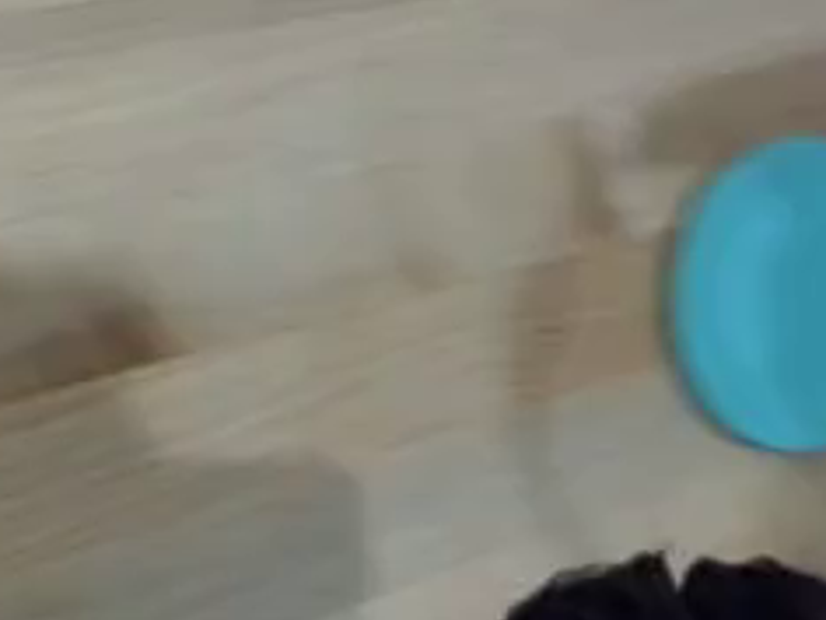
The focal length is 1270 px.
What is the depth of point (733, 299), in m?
0.461
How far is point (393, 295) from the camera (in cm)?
41.5
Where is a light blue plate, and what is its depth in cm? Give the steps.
Location: (803, 253)
Opposite edges: (799, 138), (799, 450)
Size in pixels = 450 - 138 = 312 px
Real size ≈ 11.4 cm
Depth = focal length · real size / size in pixels = 1270 · 11.4 / 312 = 46.4 cm
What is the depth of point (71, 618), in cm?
37.9
